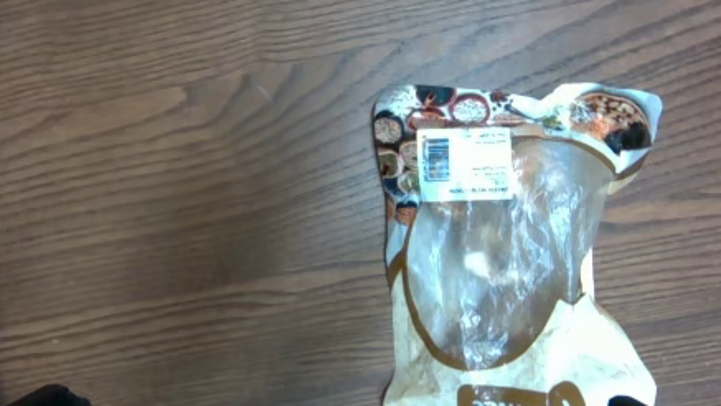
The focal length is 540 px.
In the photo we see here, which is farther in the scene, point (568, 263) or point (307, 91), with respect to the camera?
point (307, 91)

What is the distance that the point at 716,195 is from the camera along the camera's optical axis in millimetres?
326

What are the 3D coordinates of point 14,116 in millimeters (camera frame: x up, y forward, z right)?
(52, 315, -209)

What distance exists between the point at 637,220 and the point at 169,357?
29.6 centimetres

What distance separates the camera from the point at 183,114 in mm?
317

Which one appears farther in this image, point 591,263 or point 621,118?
point 591,263

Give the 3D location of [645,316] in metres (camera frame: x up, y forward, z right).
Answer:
(-0.069, 0.328, 0.173)

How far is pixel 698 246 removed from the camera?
32.7 centimetres

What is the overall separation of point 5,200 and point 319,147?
194 mm

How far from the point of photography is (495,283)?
0.960ft

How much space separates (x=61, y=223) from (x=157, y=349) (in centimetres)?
9.6

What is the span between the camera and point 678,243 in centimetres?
32.7

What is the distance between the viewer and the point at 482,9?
320mm

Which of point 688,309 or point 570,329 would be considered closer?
point 570,329

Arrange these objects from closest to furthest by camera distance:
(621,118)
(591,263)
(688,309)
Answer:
(621,118), (591,263), (688,309)

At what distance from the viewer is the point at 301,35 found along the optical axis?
1.042 ft

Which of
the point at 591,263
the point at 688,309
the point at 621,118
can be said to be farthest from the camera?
the point at 688,309

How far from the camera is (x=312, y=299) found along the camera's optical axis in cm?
32.2

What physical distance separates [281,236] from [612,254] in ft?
0.654

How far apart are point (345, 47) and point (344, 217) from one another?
3.93 inches

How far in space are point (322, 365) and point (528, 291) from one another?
13.0cm

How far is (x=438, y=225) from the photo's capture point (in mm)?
297

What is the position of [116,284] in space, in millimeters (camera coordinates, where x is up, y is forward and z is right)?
(-50, 319, -150)
